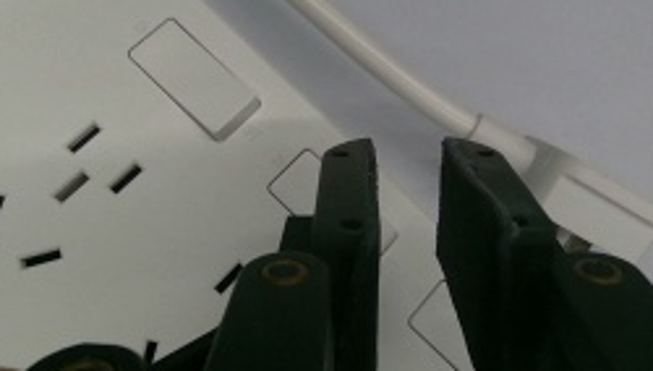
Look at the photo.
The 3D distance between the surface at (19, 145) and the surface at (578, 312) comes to 11 centimetres.
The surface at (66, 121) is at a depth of 13 centimetres.
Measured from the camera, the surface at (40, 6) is 13 centimetres away.
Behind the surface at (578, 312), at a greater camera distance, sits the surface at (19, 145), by 6 centimetres.
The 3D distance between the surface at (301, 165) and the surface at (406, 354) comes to 5 centimetres.
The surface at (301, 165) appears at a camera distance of 13 centimetres.
